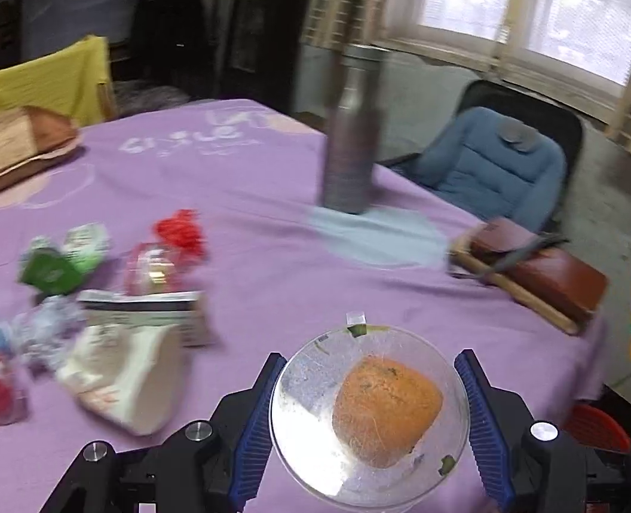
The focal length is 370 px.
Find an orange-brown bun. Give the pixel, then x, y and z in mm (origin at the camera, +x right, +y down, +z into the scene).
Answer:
[387, 411], at (19, 43, 95)

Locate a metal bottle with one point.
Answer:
[351, 136]

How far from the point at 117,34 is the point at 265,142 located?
475.4cm

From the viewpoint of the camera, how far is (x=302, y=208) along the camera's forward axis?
459 mm

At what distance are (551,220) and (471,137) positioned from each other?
1.222ft

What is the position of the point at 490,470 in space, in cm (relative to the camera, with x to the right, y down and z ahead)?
(3.8, 5.0, 6.7)

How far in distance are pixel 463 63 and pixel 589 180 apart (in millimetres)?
592

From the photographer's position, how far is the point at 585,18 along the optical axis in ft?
2.429

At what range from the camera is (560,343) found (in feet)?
0.943

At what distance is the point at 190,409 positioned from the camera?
234 mm

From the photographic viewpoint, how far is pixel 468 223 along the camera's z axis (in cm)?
44.6

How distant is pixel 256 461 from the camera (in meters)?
0.079

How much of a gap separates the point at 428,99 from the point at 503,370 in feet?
4.113

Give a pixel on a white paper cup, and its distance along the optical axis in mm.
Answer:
[127,384], 201 mm

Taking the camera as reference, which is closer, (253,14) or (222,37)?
(253,14)

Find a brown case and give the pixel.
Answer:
(539,267)

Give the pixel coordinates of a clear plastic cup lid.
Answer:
[312, 411]

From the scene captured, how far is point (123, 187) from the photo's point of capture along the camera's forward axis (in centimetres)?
48.8

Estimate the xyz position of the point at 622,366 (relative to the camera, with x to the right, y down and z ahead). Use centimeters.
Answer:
(102.5, 37.8, 87.8)

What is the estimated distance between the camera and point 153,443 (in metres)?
0.208

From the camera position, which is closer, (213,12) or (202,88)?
(213,12)

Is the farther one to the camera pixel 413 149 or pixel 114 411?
pixel 413 149

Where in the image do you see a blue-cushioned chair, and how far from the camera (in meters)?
[498,165], 1.000 meters
